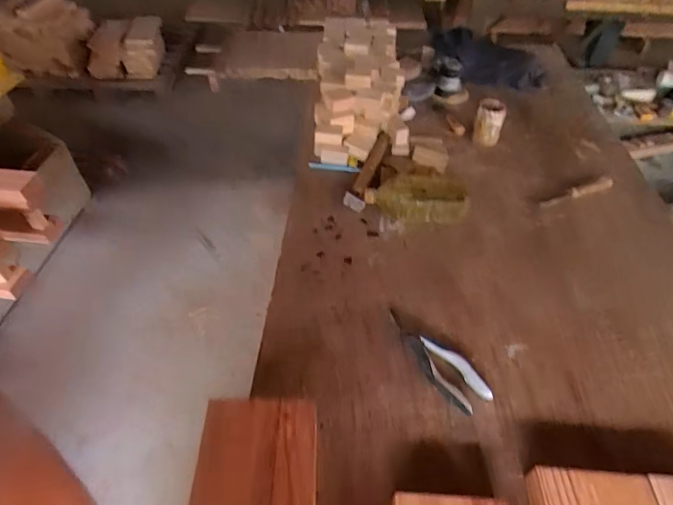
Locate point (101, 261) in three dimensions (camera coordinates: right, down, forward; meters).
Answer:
(-1.002, 0.039, 1.805)

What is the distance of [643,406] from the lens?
2.038 feet

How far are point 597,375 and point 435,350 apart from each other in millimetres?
252

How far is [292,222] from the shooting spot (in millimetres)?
873

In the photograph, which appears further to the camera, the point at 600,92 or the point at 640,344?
the point at 600,92

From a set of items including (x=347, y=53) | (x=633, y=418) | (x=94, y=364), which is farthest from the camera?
(x=94, y=364)

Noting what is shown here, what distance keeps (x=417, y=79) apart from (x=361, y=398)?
1018mm

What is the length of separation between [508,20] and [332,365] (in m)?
2.353

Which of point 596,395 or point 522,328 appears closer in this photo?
point 596,395

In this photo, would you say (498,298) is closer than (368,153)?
Yes

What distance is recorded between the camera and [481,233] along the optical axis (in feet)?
2.868

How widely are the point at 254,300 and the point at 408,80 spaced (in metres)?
0.967

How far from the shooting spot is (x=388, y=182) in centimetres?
86.9

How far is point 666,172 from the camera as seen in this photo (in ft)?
6.737

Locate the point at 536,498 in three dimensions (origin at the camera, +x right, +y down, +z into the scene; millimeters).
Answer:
(242, 299, 513)

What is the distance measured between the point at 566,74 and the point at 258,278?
126.5cm

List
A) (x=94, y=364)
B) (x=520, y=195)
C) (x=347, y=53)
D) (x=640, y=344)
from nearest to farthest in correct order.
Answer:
(x=640, y=344)
(x=520, y=195)
(x=347, y=53)
(x=94, y=364)

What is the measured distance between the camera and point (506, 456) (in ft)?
1.894

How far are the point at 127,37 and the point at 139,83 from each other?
1.002ft

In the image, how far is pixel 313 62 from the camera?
224.9cm

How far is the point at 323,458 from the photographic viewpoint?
0.577m

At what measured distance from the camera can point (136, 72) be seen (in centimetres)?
251.2

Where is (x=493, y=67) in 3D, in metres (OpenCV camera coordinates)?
(0.467, -0.551, 1.260)
